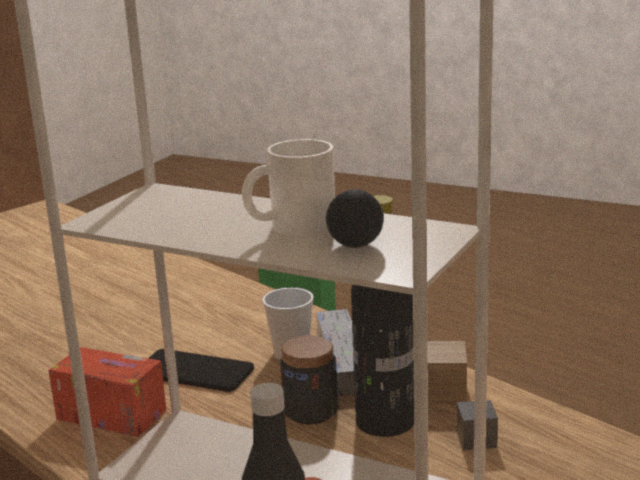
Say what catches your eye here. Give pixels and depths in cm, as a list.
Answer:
- phone [206, 370]: 139.7 cm
- cube [467, 425]: 118.4 cm

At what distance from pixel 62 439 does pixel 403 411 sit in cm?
43.7

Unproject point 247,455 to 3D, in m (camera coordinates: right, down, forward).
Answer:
(-0.088, 0.262, 1.196)

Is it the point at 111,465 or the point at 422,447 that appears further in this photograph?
the point at 111,465

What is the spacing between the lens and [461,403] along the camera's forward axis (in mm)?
1217

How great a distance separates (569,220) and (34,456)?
335.8cm

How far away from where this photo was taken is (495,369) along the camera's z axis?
3062 millimetres

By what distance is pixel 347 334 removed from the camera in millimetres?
1420

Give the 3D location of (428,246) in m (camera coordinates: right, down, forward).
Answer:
(0.105, 0.006, 0.957)

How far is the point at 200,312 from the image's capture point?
1.597 m

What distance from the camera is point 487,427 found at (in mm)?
1186

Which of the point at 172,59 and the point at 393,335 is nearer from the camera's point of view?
the point at 393,335

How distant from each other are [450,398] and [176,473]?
370mm

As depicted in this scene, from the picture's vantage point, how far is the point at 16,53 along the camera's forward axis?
2051 millimetres

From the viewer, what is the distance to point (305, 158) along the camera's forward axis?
969 millimetres

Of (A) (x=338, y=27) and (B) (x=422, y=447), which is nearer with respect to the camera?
(B) (x=422, y=447)

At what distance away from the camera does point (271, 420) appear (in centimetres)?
88.7

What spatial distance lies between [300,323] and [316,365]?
0.174m
